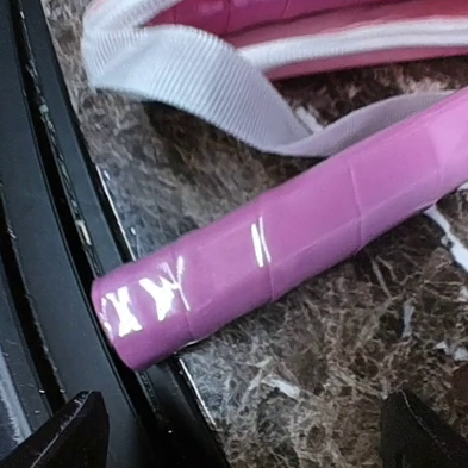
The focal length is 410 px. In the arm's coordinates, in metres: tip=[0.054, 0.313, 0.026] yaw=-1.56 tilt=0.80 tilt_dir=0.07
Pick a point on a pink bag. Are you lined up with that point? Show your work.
Pink bag: pixel (247, 6)
Going straight down, the gripper lands at: (249, 406)
Offset right in the image ≈ 0.002 m
Offset up in the image ≈ 0.132 m
Image right, in the arm's axes = (cos(yaw), sin(yaw)) = (cos(-1.56), sin(-1.56)) = (0.011, -1.000)
Image up, in the arm's axes = (-sin(yaw), cos(yaw)) = (1.000, 0.011)
Move = offset right × image right + offset up × image up = 0.002 × (0.011, -1.000) + 0.132 × (1.000, 0.011) = (0.132, -0.001) m
Goal = tip + move = (0.054, 0.313) + (0.132, -0.001) = (0.186, 0.312) m
Distance to move = √(0.132² + (-0.001)²) = 0.132 m
Lined up (within 0.02 m)? 0.132 ≥ 0.02, so no
